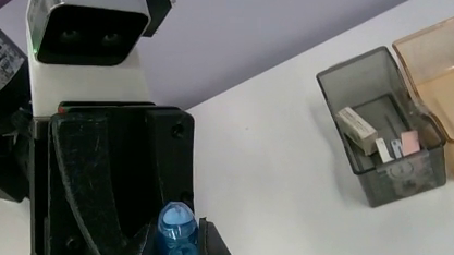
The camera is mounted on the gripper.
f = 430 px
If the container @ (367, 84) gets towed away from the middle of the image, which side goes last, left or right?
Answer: left
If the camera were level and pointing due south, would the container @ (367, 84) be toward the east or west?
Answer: west
